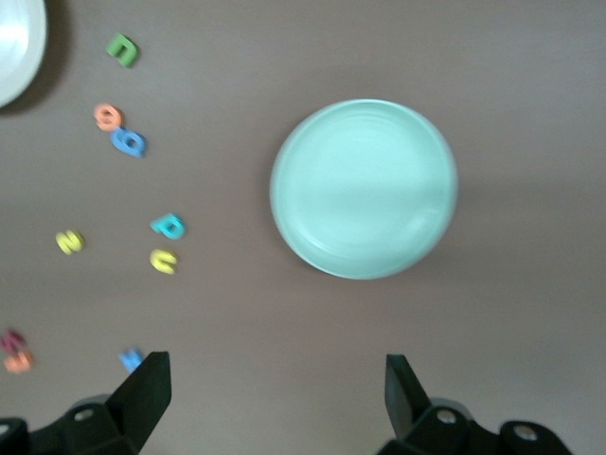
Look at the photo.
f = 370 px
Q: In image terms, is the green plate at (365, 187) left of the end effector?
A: No
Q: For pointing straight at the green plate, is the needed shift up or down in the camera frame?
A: Up
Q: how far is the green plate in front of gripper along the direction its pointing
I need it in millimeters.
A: Approx. 263 millimeters
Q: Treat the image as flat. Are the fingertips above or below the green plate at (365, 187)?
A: Below
